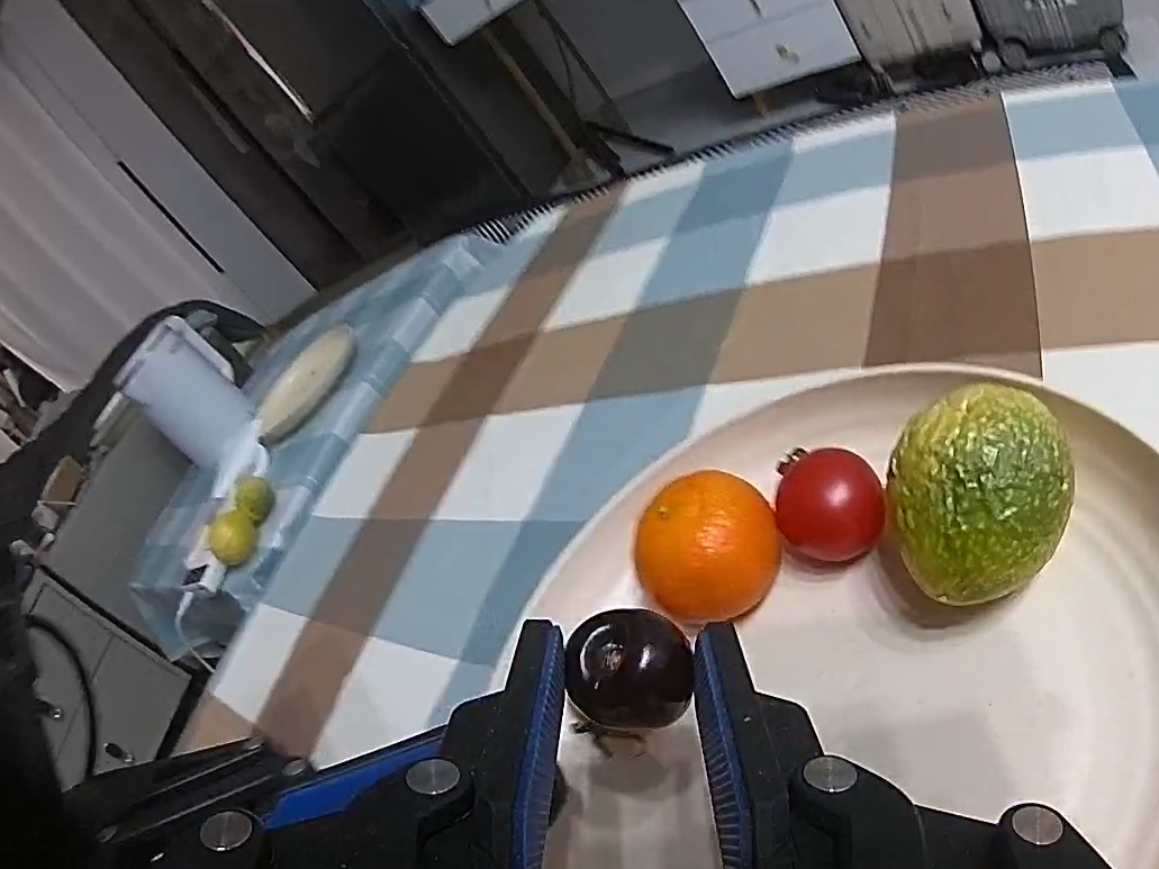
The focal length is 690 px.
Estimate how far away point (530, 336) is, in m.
0.390
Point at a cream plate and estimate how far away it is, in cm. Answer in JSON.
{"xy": [1114, 691], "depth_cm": 12.1}
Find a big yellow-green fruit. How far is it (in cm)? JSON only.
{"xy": [984, 468], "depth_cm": 13.3}
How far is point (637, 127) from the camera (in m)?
1.912
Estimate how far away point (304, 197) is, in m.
2.326
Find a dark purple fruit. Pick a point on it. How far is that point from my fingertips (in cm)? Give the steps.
Where the fingertips would meet: pixel (631, 669), depth ≈ 12.9 cm
Dark purple fruit: pixel (627, 655), depth ≈ 11.5 cm
Ahead = object depth − fingertip depth = 11.5 − 12.9 = -1.4 cm
Right of the fingertips ≈ -0.1 cm
Down from the fingertips ≈ -0.6 cm
Distance = √(ahead² + right² + down²) = √((-1.4)² + (-0.1)² + (-0.6)²) = 1.5 cm
